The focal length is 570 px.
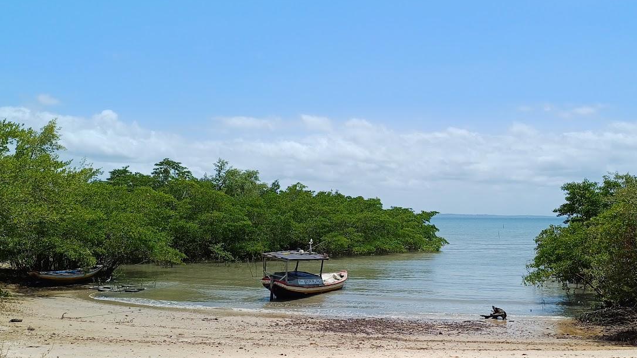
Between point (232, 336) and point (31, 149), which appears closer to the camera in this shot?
point (232, 336)

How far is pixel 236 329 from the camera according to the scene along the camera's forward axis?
1900 centimetres

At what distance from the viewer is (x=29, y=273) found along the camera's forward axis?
30179 millimetres

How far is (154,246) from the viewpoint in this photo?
3367cm

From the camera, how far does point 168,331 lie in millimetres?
18015

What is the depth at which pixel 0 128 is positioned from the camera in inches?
751

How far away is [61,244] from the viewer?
2793 centimetres

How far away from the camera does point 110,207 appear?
33.7 meters

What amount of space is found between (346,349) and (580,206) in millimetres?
18252

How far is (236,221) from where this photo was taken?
48.8 m

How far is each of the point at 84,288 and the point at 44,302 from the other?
6132mm

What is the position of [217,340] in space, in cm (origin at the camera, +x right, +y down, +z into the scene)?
(-282, 459, 1645)

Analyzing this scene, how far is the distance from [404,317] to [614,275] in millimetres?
8450

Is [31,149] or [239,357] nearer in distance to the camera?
[239,357]

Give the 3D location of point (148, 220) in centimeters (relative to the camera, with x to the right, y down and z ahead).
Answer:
(-1057, 257, 3666)

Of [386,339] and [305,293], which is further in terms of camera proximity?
[305,293]

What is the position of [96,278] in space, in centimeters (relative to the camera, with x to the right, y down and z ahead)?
(-1229, 552, 3292)

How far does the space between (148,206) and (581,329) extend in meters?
28.1

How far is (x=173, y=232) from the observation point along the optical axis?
154ft

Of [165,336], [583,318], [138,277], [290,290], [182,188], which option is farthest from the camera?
[182,188]

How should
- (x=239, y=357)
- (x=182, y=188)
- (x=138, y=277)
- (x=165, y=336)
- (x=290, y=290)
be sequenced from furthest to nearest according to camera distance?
(x=182, y=188)
(x=138, y=277)
(x=290, y=290)
(x=165, y=336)
(x=239, y=357)

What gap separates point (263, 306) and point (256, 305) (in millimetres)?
439

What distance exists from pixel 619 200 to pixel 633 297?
393 cm
